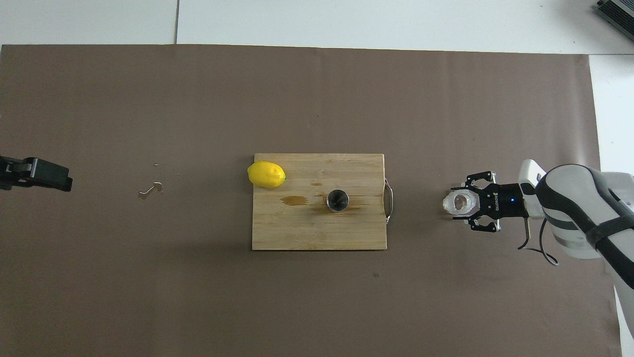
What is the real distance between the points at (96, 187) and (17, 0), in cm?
59.8
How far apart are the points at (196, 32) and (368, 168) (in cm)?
59.9
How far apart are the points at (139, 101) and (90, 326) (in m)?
0.57
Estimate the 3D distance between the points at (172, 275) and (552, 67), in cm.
114.5
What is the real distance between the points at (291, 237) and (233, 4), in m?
0.66
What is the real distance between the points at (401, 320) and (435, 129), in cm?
49.3
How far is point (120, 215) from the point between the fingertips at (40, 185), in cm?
33.7
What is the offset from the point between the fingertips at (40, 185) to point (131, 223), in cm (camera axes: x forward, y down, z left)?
32.0, 10.2, 3.4
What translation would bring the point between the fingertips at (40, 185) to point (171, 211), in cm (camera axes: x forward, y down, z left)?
32.3, 7.4, -6.6
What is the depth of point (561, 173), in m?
0.57
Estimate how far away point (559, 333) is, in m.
0.83
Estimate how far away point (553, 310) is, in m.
0.84
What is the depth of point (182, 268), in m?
0.84
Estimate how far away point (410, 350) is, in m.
0.82
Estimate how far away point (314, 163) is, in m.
0.87
